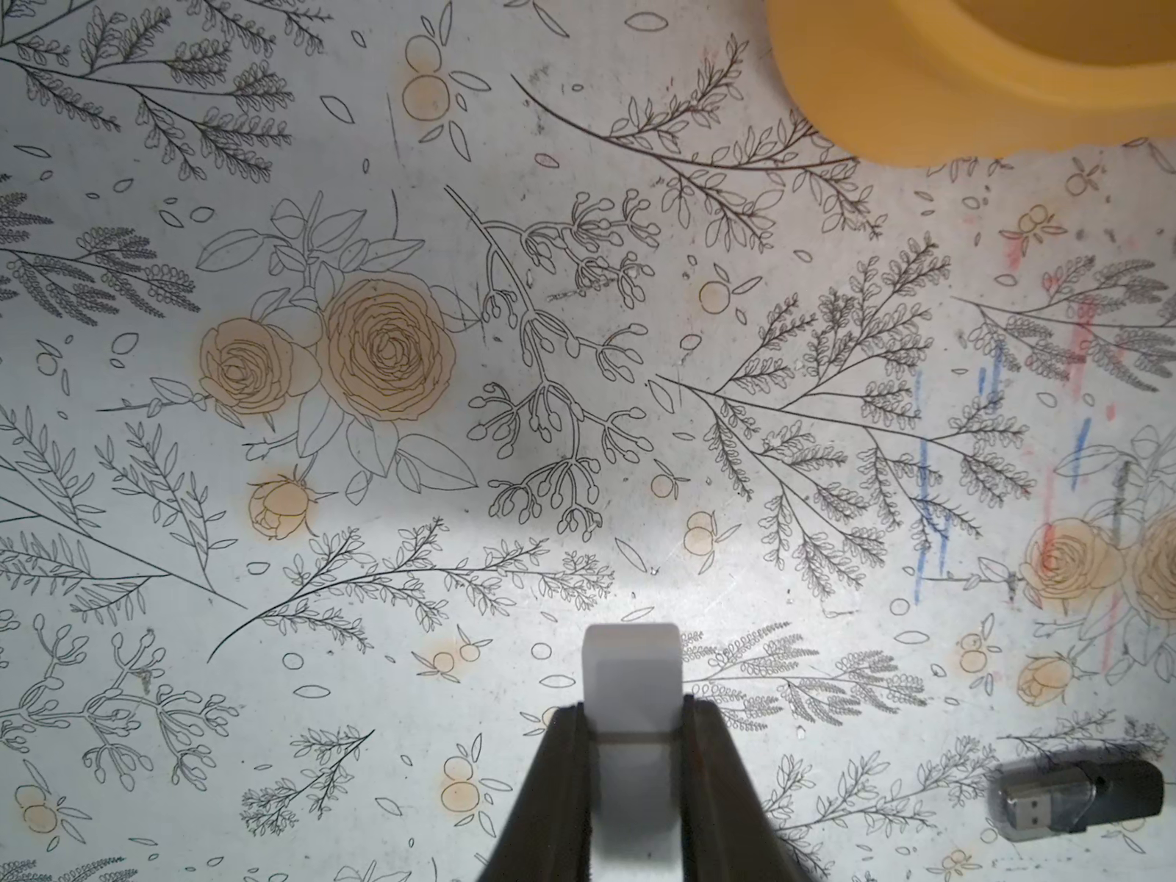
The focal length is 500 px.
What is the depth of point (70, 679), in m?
0.16
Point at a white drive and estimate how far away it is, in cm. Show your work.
Location: (630, 663)
Edge pixels: (594, 753), (676, 752)
Span in pixels = √((676 - 594)² + (753 - 752)²) = 82 px
True span ≈ 1.4 cm
Distance = focal length × true span / span in pixels = 500 × 1.4 / 82 = 8.5 cm
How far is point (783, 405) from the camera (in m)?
0.15
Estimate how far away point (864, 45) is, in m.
0.09
